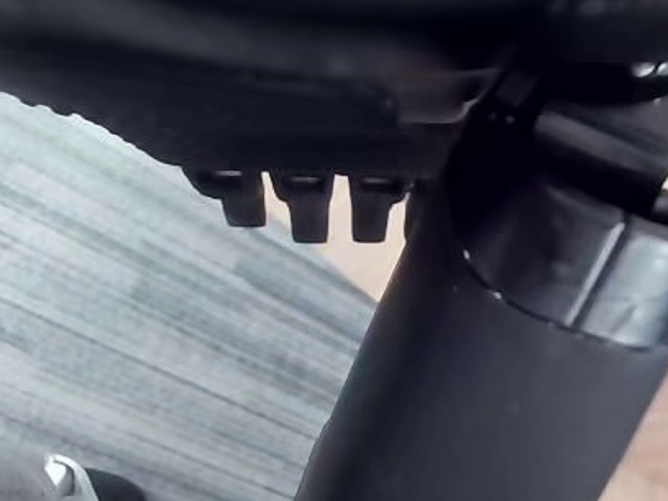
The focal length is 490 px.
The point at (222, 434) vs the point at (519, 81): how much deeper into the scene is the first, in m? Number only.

0.439

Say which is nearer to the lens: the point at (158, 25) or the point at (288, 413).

point at (158, 25)

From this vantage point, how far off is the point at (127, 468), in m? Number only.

0.447

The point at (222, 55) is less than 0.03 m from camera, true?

no

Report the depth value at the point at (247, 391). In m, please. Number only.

0.517

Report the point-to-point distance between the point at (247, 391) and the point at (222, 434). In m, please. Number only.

0.050

